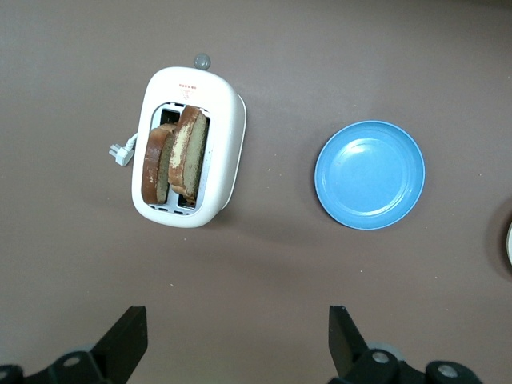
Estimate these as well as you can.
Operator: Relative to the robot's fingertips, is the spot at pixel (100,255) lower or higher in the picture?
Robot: higher
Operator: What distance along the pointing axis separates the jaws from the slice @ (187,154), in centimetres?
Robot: 21 centimetres
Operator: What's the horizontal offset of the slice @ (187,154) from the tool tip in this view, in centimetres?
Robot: left 7 centimetres
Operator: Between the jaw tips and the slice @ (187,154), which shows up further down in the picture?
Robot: the jaw tips
